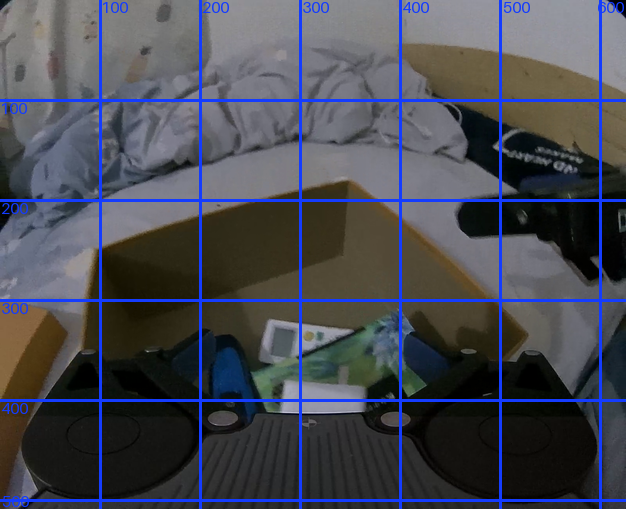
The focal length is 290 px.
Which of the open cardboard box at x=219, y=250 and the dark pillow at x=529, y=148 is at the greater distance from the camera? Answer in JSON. {"answer": "dark pillow"}
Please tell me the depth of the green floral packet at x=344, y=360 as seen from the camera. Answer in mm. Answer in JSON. {"answer_mm": 208}
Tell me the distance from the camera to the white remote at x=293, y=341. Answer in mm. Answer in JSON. {"answer_mm": 277}
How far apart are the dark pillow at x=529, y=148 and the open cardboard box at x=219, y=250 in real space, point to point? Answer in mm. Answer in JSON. {"answer_mm": 812}
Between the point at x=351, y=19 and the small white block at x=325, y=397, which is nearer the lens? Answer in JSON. {"answer": "small white block at x=325, y=397"}
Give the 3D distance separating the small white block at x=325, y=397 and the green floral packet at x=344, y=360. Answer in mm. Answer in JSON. {"answer_mm": 49}
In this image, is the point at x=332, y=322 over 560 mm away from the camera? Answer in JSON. {"answer": false}
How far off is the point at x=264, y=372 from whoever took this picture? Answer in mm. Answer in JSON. {"answer_mm": 206}
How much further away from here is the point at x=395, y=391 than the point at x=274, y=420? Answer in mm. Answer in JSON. {"answer_mm": 129}
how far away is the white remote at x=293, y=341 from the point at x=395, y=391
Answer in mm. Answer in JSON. {"answer_mm": 117}
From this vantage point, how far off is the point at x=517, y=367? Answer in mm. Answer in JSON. {"answer_mm": 72}
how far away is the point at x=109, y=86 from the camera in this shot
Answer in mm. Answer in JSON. {"answer_mm": 850}
